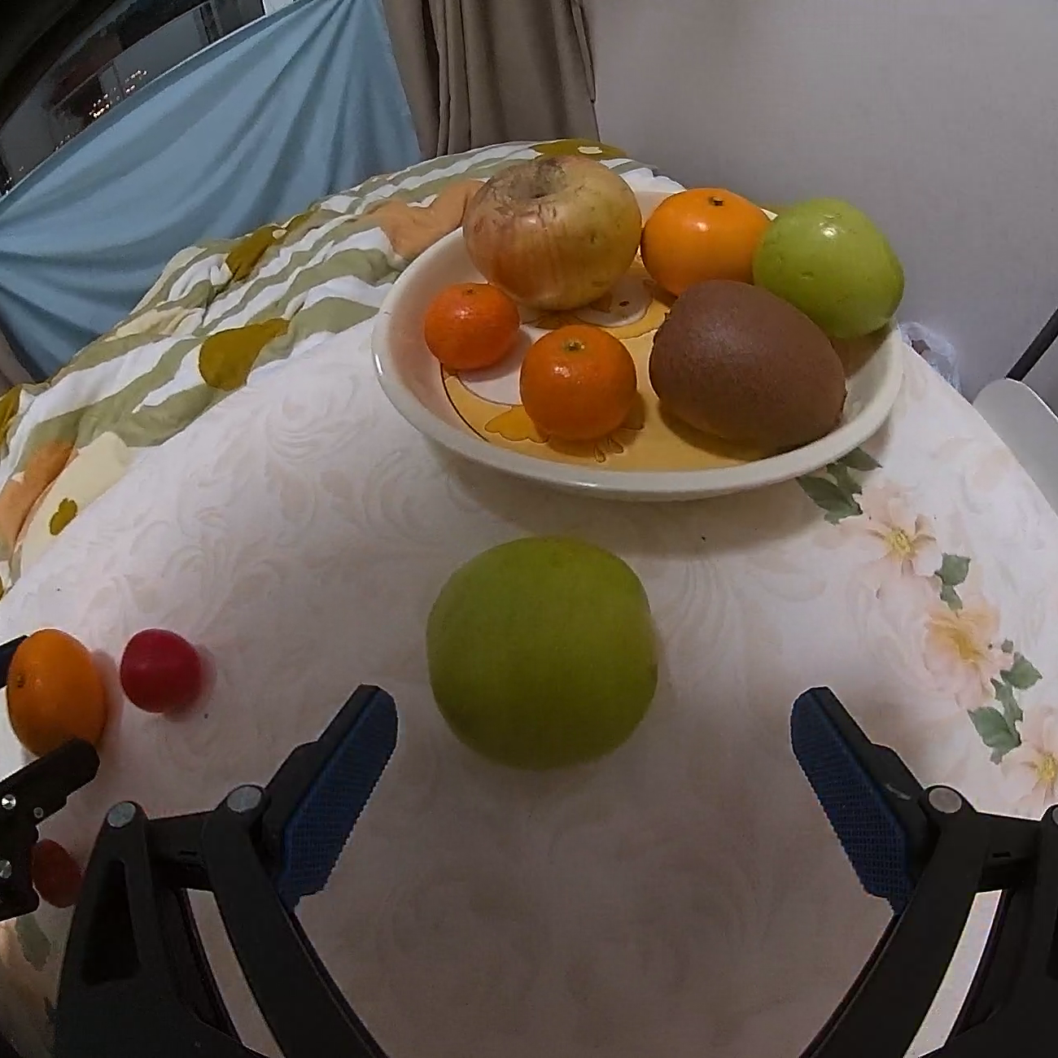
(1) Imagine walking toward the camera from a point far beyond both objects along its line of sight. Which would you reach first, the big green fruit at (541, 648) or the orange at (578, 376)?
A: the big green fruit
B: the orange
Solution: B
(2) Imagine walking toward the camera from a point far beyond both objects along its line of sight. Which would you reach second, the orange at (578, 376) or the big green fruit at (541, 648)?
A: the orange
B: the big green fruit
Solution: B
